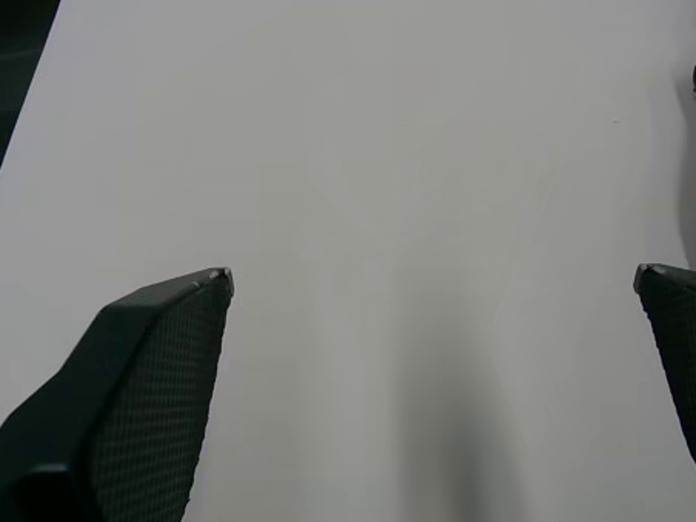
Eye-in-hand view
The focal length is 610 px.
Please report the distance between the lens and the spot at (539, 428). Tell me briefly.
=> The spot at (539, 428) sits 6.5 in from the camera.
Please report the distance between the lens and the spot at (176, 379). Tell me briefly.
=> The spot at (176, 379) sits 3.1 in from the camera.
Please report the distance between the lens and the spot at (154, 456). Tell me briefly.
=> The spot at (154, 456) sits 2.9 in from the camera.
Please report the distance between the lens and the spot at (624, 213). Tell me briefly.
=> The spot at (624, 213) sits 7.5 in from the camera.
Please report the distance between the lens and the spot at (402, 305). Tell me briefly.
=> The spot at (402, 305) sits 7.5 in from the camera.
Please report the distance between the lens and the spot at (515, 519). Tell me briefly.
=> The spot at (515, 519) sits 6.2 in from the camera.
